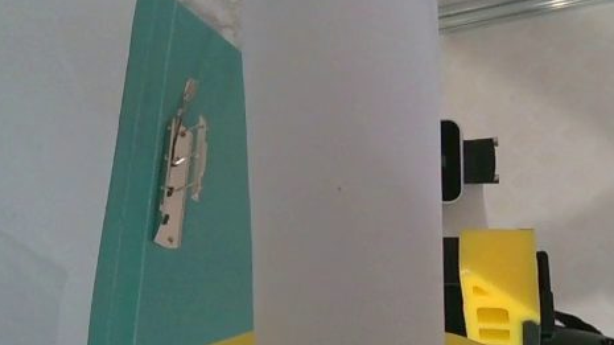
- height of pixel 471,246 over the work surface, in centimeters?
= 25.8
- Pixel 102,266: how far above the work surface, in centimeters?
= 0.0
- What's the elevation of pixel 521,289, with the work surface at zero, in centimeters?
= 27.1
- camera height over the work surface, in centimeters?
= 28.8
